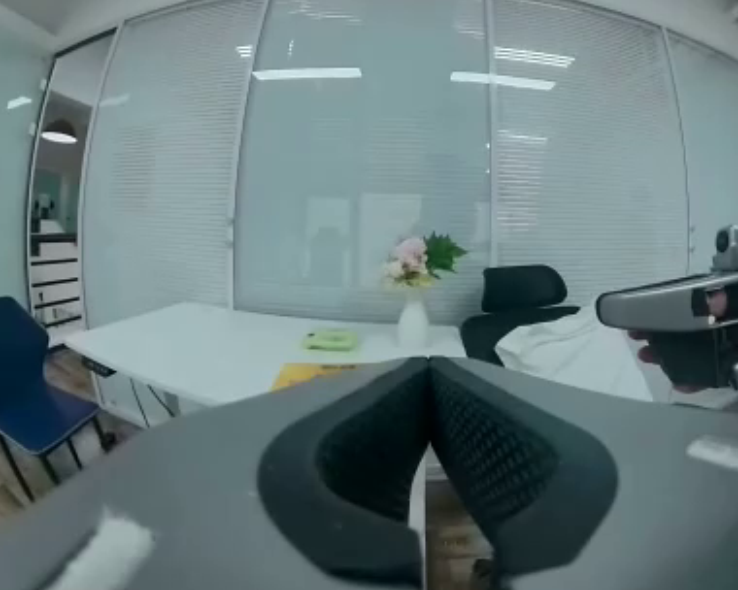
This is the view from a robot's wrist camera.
How far is pixel (474, 231) to pixel (267, 80)?
[A] 112.9 cm [B] 73.3 cm [C] 173.7 cm [D] 267.3 cm
[A] 112.9 cm
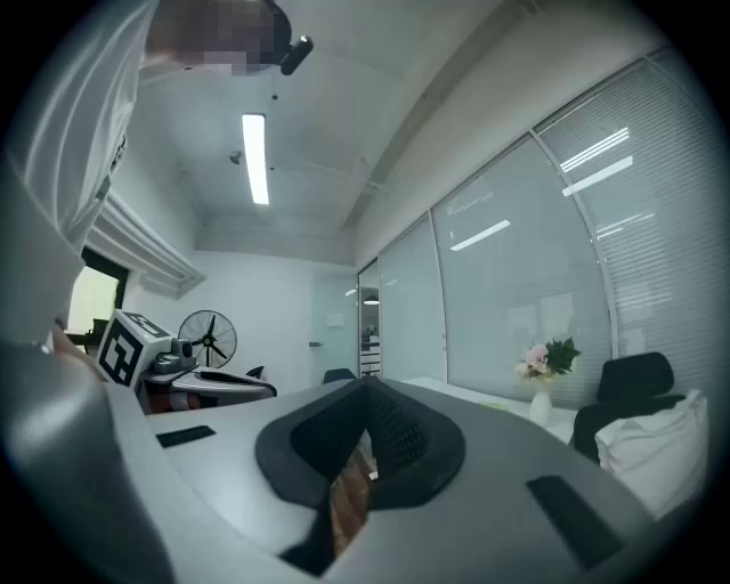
How far is pixel (366, 332) to pixel (276, 215)?
[A] 156.5 cm [B] 282.5 cm [C] 510.1 cm [D] 86.7 cm
[B] 282.5 cm
